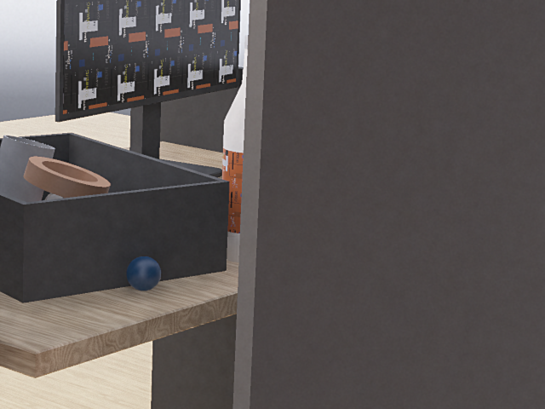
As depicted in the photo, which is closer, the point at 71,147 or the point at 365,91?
the point at 365,91

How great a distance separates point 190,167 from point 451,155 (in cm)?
100.8

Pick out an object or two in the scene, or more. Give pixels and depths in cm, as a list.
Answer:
- ball (143, 273): 177.4 cm
- mug (16, 165): 197.6 cm

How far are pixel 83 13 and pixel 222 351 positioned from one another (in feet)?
2.75

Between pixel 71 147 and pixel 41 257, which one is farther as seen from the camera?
pixel 71 147

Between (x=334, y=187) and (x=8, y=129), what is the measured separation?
6.34m

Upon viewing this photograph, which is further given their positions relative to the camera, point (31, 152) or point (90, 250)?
point (31, 152)

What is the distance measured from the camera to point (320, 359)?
144.1cm

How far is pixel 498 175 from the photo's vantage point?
167.2 centimetres

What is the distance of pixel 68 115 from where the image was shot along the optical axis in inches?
87.96

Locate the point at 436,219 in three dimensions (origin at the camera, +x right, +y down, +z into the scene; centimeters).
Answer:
(17.8, 1.6, 157.6)

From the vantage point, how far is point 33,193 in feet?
6.54

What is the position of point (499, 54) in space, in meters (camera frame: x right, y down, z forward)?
(0.254, -0.167, 1.626)

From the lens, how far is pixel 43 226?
1720 mm

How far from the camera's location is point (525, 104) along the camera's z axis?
1.70 m

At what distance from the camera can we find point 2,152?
1989 mm

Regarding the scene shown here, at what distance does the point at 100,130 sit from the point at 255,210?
6.40 m

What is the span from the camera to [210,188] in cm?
186.5
